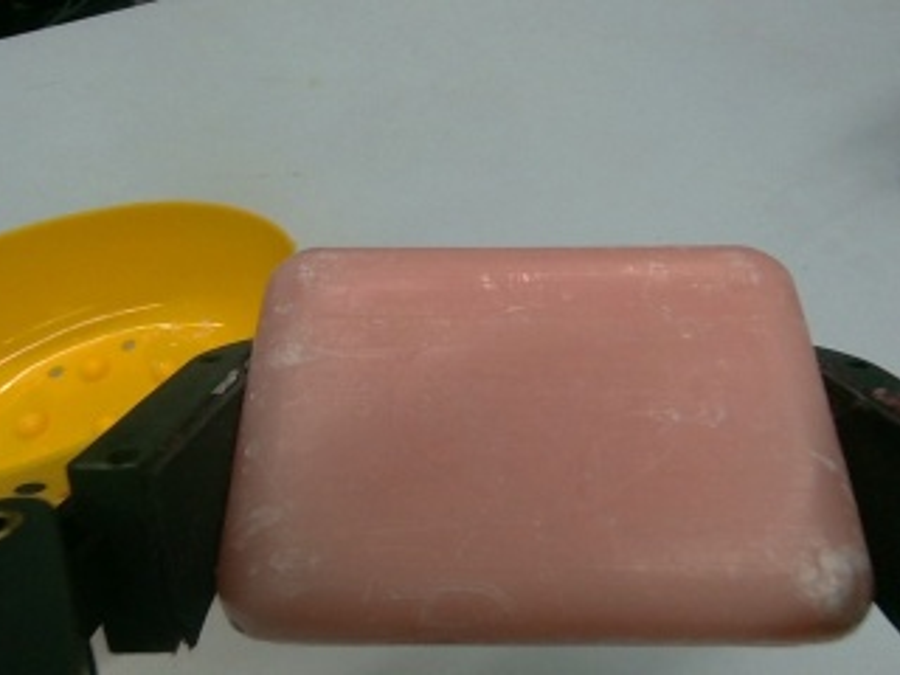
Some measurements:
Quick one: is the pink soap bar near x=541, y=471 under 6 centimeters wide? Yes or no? yes
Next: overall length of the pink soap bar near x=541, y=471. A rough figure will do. about 7 centimeters
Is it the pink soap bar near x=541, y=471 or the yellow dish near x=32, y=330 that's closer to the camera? the pink soap bar
